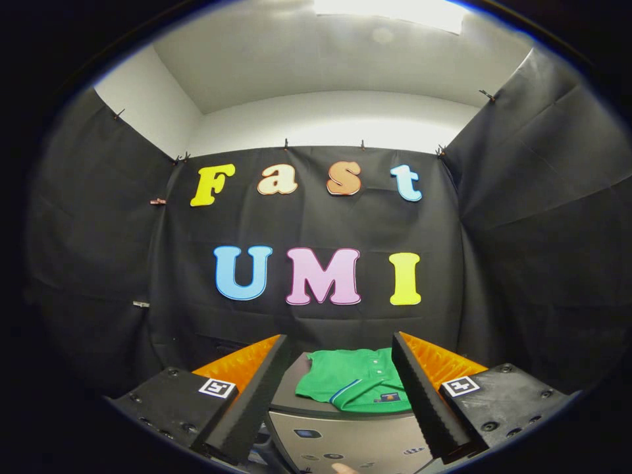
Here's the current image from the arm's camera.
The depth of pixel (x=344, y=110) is 2137 millimeters.
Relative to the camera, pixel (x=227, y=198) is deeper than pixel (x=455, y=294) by 311 millimeters.
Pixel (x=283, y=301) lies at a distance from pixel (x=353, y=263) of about 384 millimeters.
